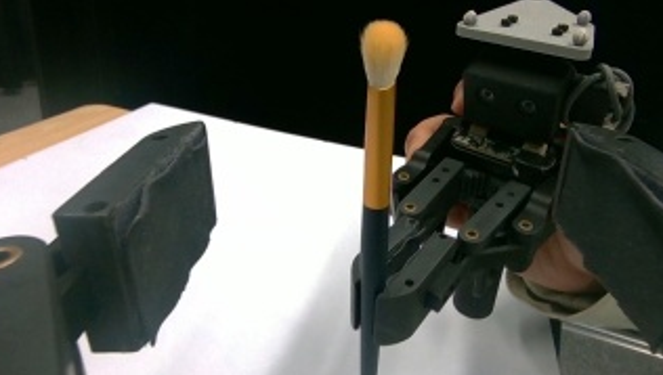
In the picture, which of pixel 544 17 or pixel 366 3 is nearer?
pixel 544 17

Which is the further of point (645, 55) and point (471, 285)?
point (645, 55)

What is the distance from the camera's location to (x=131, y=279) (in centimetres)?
7.6

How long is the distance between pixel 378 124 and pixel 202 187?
4.4 cm

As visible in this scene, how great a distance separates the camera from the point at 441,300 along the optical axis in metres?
0.15

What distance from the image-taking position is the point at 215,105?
1269 mm

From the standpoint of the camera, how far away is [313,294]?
1.100 ft

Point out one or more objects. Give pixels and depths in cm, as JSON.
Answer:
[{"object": "brush", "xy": [378, 177], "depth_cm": 12.0}]

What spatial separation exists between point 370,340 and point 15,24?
2.74 m

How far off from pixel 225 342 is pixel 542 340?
0.707 feet

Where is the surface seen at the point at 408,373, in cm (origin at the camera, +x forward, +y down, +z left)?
(28.2, 11.4, -4.7)

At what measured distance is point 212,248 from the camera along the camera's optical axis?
0.37m

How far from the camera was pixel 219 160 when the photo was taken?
19.93 inches

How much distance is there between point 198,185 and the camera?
99 mm

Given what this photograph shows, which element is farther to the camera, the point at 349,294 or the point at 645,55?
the point at 645,55

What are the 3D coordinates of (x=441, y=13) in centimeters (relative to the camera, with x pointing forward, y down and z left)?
(93.3, -36.7, -23.2)

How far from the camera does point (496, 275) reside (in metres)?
0.24

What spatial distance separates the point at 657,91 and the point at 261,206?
85.3 centimetres
